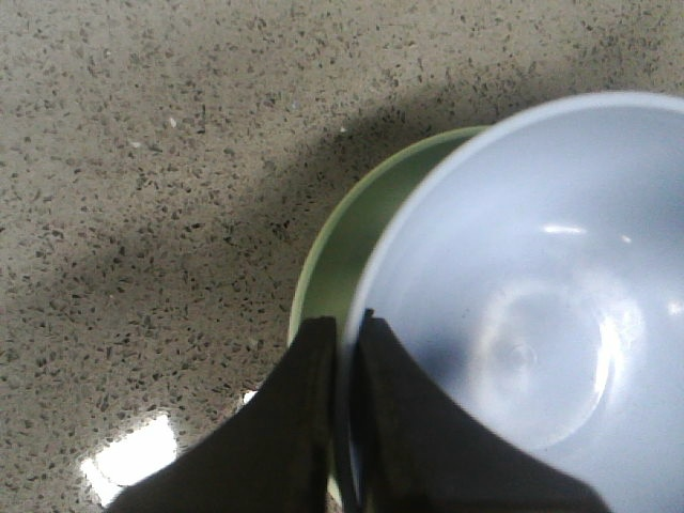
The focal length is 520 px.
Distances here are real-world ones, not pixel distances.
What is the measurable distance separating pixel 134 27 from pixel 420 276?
13.9cm

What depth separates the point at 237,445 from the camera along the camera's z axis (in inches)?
2.75

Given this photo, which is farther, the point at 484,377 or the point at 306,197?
the point at 306,197

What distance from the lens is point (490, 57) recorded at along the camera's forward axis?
0.734 feet

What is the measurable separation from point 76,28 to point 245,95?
0.205 ft

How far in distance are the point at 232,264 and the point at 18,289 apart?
7.1 cm

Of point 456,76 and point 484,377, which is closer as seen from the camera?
point 484,377

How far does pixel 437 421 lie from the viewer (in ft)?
0.250

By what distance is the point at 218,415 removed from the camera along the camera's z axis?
192mm

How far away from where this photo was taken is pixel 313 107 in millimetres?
206

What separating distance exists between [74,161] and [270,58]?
0.081m

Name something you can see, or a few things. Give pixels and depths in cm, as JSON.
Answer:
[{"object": "green bowl", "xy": [363, 231], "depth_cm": 17.3}, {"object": "blue bowl", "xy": [534, 268], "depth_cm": 16.3}]

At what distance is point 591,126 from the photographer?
127 mm

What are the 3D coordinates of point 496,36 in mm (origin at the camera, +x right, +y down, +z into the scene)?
(65, -83, 225)

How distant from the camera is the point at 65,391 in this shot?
18.1 centimetres

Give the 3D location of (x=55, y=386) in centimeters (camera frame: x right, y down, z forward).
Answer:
(-9.8, 5.3, 18.1)

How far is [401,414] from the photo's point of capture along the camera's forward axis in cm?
7.8

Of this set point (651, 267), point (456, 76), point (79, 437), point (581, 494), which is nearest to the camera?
point (581, 494)
